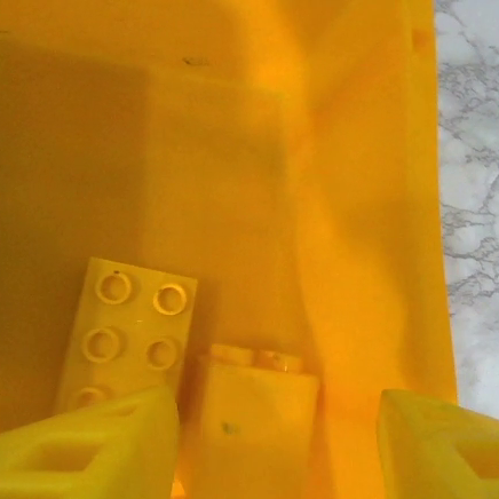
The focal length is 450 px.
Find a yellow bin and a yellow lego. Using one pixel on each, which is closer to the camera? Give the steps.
Yellow bin: pixel (238, 145), depth ≈ 16.7 cm
Yellow lego: pixel (129, 334), depth ≈ 12.6 cm
Depths: 12.6 < 16.7
Answer: yellow lego
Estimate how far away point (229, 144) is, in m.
0.166
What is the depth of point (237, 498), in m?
0.120
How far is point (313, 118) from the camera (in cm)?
15.3
